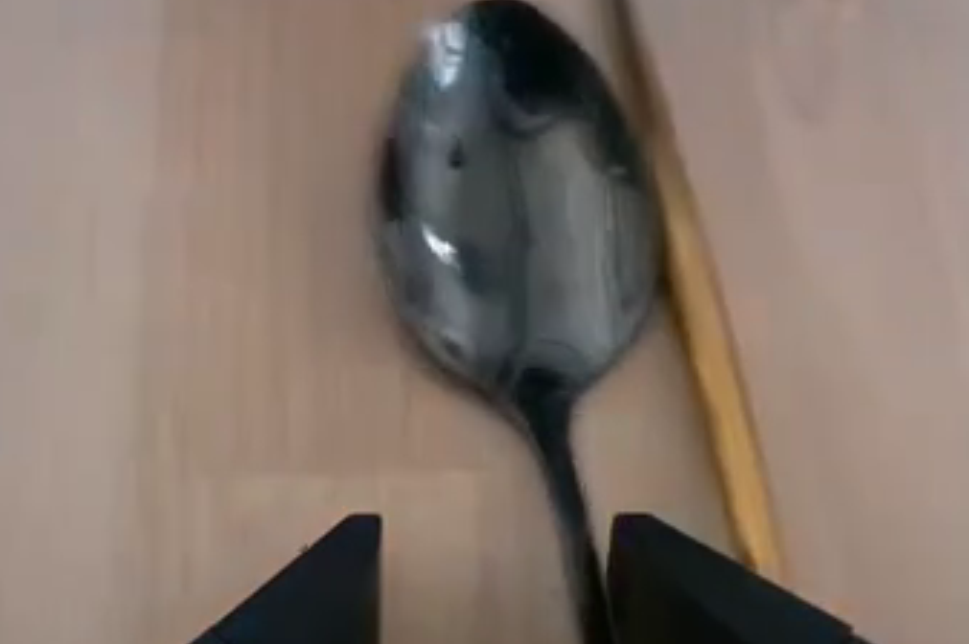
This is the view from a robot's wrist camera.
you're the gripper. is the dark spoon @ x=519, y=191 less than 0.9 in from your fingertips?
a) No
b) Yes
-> a
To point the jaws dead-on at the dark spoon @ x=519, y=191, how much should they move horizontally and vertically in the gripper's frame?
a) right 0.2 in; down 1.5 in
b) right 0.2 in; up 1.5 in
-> b
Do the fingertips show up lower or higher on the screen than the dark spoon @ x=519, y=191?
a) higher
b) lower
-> b
